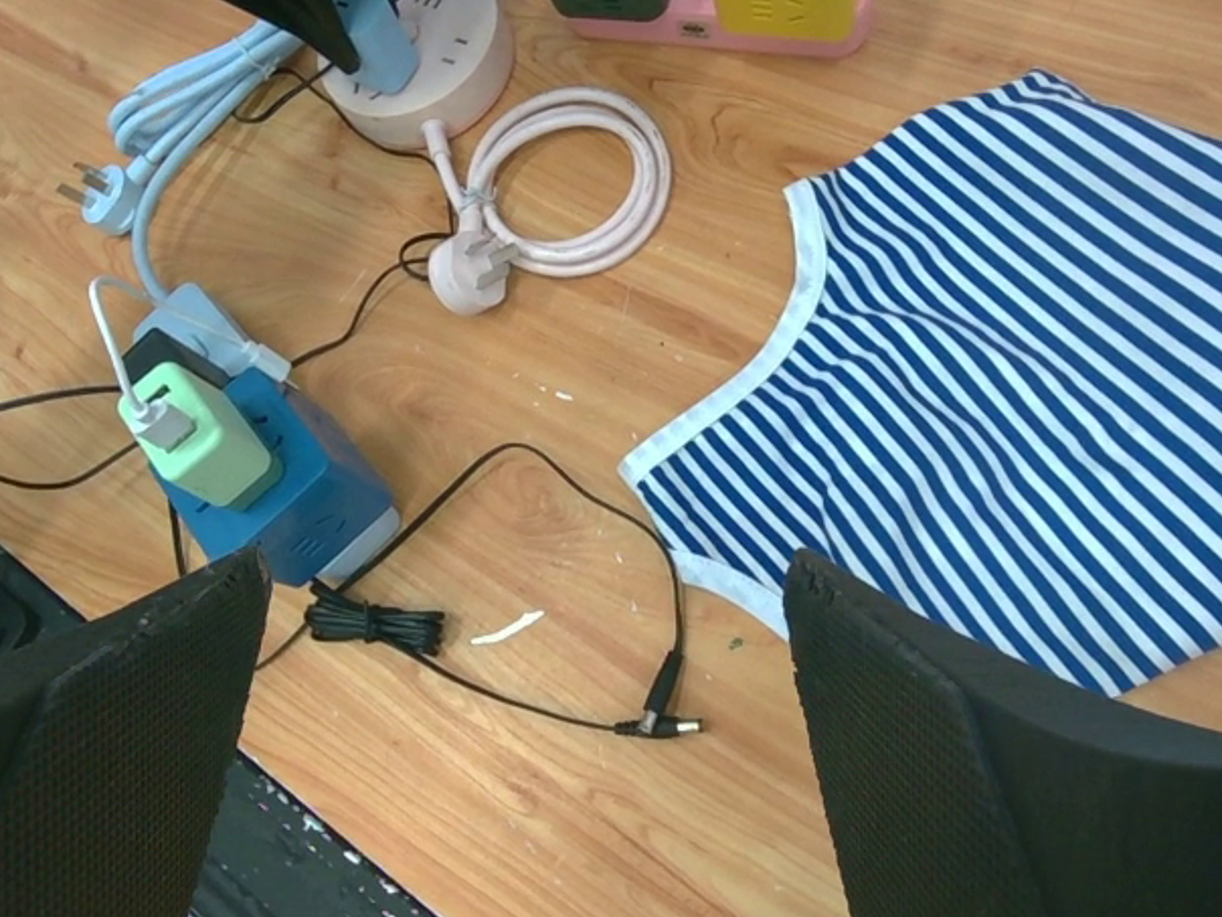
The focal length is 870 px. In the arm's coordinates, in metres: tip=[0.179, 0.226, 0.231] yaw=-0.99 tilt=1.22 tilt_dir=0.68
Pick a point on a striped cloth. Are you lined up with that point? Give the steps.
Striped cloth: at (1125, 361)
Spot straight below the gripper: (684, 683)
Offset right in the image ≈ 0.171 m
Offset up in the image ≈ 0.109 m
Image right, in the arm's axes = (cos(yaw), sin(yaw)) = (cos(-0.99), sin(-0.99)) = (0.549, -0.836)
Image up, in the arm's axes = (-sin(yaw), cos(yaw)) = (0.836, 0.549)
Move = offset right * image right + offset up * image up = 0.171 * (0.549, -0.836) + 0.109 * (0.836, 0.549) = (0.185, -0.083) m
New position = tip + move = (0.179, 0.226) + (0.185, -0.083) = (0.364, 0.143) m
Length of the move = sqrt(0.185^2 + (-0.083)^2) = 0.203 m
Lined up (within 0.02 m)? 0.203 >= 0.02, so no
